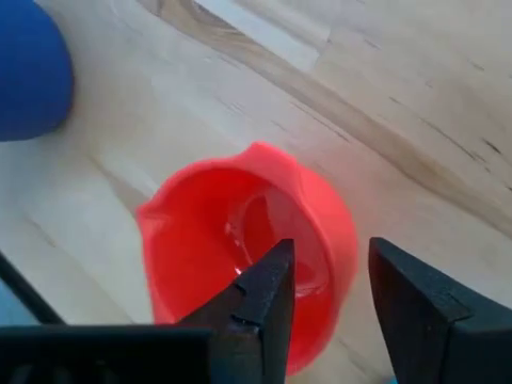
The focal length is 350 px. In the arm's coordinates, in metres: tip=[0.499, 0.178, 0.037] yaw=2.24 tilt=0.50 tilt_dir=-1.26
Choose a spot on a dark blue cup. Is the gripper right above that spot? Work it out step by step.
Dark blue cup: at (13, 62)
Going straight down, the gripper lands at: (336, 251)
Error right in the picture: about -0.158 m
Error up in the picture: about 0.068 m
Picture right, in the arm's axes = (cos(yaw), sin(yaw)) = (cos(2.24), sin(2.24)) = (-0.620, 0.784)
Picture up, in the arm's axes = (-sin(yaw), cos(yaw)) = (-0.784, -0.620)
Move = error right * picture right + error up * picture up = -0.158 * (-0.620, 0.784) + 0.068 * (-0.784, -0.620) = (0.045, -0.166) m
Goal = tip + move = (0.499, 0.178) + (0.045, -0.166) = (0.544, 0.012) m
Length of the move = sqrt(0.045^2 + (-0.166)^2) = 0.172 m
Lined up (within 0.02 m)? 0.172 >= 0.02, so no
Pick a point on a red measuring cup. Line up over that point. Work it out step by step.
Red measuring cup: at (240, 202)
Going straight down, the gripper lands at: (336, 251)
Error right in the picture: about -0.053 m
Error up in the picture: about 0.007 m
Picture right, in the arm's axes = (cos(yaw), sin(yaw)) = (cos(2.24), sin(2.24)) = (-0.620, 0.784)
Picture up, in the arm's axes = (-sin(yaw), cos(yaw)) = (-0.784, -0.620)
Move = error right * picture right + error up * picture up = -0.053 * (-0.620, 0.784) + 0.007 * (-0.784, -0.620) = (0.027, -0.046) m
Goal = tip + move = (0.499, 0.178) + (0.027, -0.046) = (0.526, 0.132) m
Length of the move = sqrt(0.027^2 + (-0.046)^2) = 0.053 m
Lined up before moving (within 0.02 m)? 0.053 >= 0.02, so no
